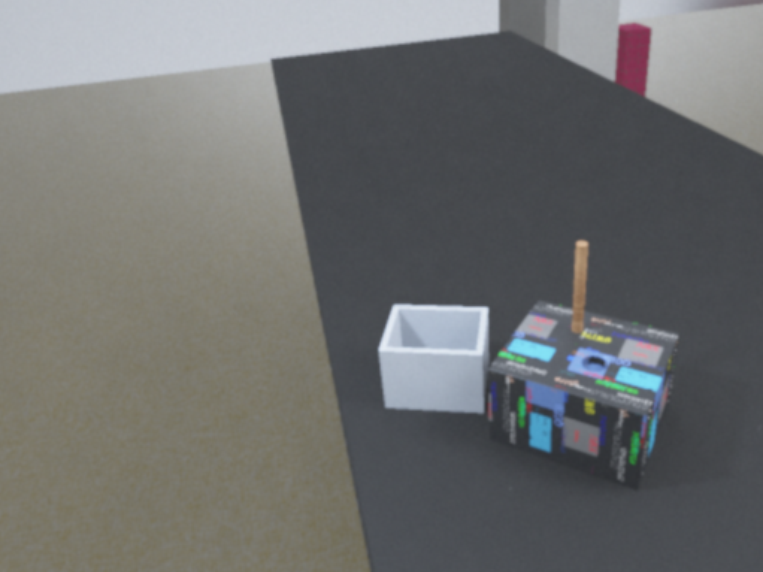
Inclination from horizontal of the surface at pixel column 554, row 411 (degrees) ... 90°
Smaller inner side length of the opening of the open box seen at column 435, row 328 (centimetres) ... 5.0 cm
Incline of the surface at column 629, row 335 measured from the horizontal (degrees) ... 0°
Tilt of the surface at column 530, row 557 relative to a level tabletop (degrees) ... 0°
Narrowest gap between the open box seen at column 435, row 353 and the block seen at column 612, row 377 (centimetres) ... 1.5 cm
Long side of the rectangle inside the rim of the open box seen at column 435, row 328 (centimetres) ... 6.5 cm
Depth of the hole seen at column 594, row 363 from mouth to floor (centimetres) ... 0.7 cm
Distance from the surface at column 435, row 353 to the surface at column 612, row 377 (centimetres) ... 12.0 cm
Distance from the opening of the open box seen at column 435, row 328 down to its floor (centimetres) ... 4.8 cm
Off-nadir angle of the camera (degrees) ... 59°
